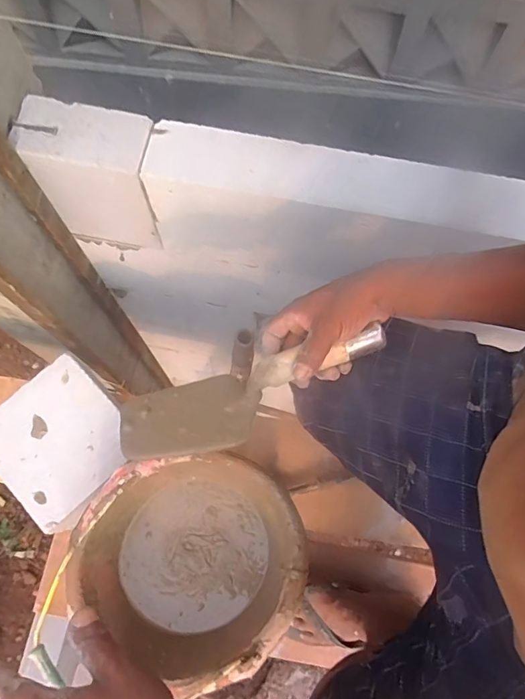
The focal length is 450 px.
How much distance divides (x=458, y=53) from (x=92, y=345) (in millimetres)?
1087

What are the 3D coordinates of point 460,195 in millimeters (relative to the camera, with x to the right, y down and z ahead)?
(291, -218, 680)

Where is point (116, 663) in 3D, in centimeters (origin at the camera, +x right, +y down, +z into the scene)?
(-9.4, 20.4, 27.0)

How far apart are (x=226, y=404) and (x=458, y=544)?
26.9 centimetres

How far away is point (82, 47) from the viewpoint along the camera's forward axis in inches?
46.39

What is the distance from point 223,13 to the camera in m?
1.075

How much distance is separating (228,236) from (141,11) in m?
0.702

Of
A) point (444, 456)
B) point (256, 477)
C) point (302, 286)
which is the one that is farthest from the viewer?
point (302, 286)

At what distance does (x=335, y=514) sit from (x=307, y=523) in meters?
0.051

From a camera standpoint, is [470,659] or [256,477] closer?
[470,659]

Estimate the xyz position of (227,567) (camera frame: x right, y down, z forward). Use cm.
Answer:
(-5.0, 32.5, 62.9)

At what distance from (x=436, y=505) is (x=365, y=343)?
0.178 meters

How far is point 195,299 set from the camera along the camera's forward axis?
3.423 feet

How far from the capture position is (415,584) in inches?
28.14

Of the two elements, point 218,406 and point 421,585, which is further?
point 421,585

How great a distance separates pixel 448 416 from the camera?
1.628ft

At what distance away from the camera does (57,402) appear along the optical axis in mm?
692

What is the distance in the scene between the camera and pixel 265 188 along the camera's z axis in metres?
0.698

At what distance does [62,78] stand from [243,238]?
858 millimetres

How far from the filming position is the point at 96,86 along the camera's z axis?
1263 millimetres

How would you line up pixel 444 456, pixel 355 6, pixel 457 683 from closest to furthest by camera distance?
pixel 457 683 → pixel 444 456 → pixel 355 6

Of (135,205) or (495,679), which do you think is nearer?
(495,679)

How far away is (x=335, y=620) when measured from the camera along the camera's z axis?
25.48 inches
